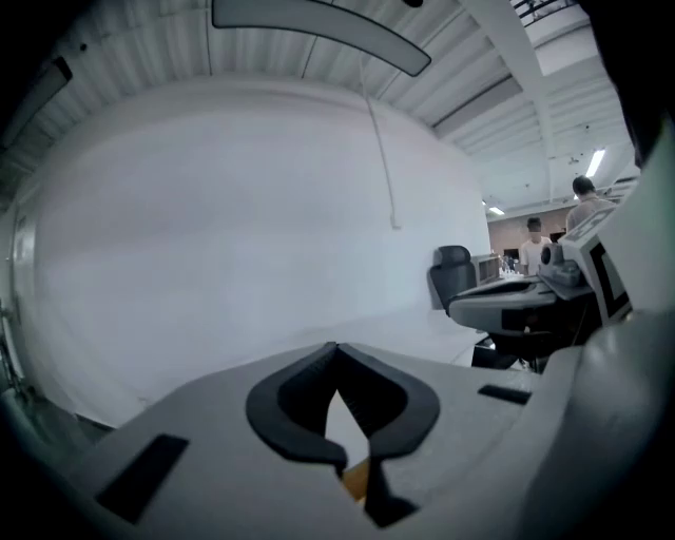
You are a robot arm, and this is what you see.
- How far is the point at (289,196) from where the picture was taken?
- 70.8 centimetres from the camera.
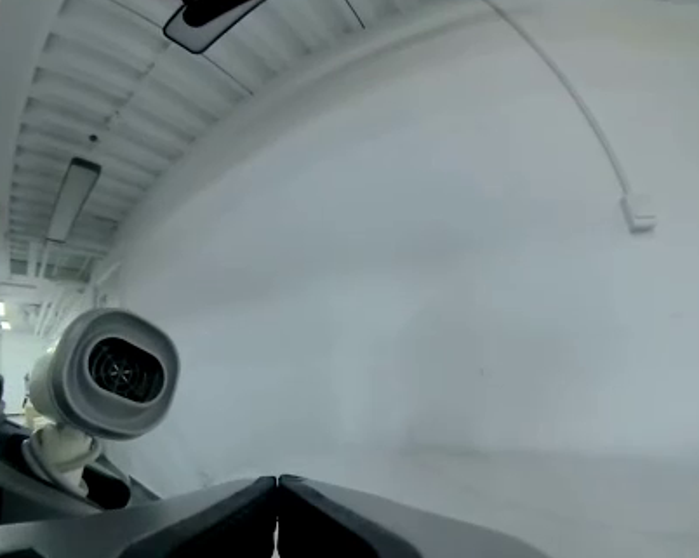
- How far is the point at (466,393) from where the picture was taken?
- 63.5 centimetres from the camera.
